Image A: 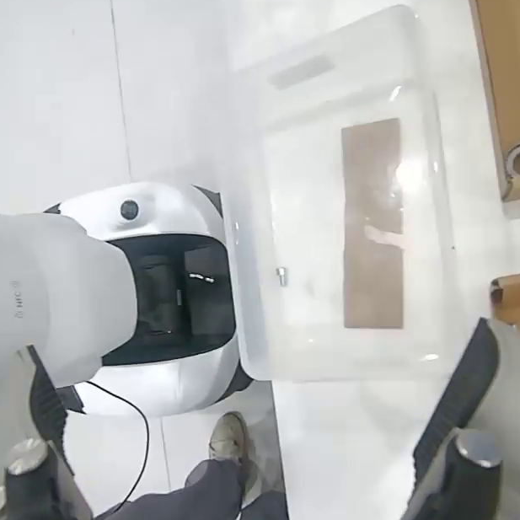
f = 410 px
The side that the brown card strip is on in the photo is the right.
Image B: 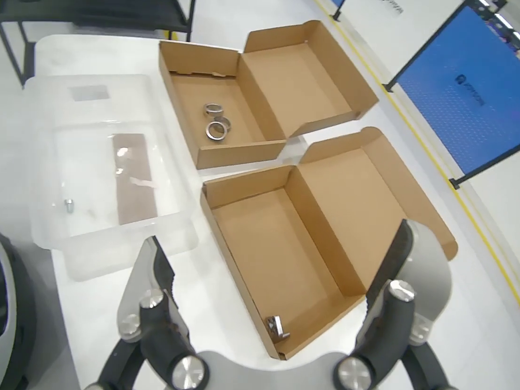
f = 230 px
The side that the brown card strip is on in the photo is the left.
